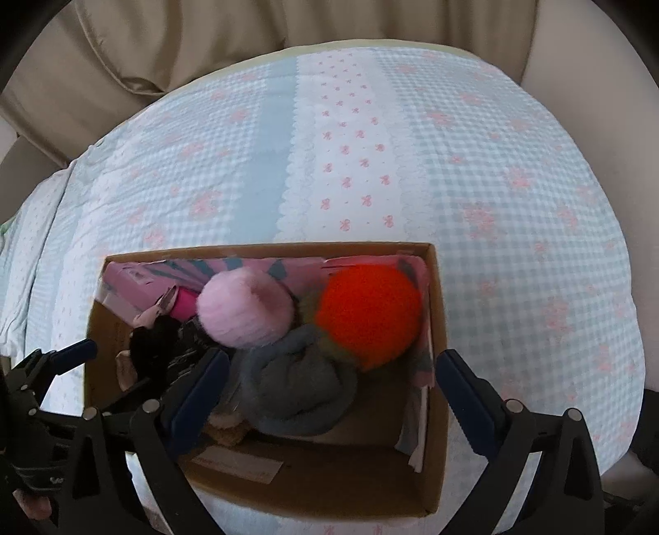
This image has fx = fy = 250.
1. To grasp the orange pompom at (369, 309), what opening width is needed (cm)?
7.0cm
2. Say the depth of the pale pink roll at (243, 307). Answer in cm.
15.7cm
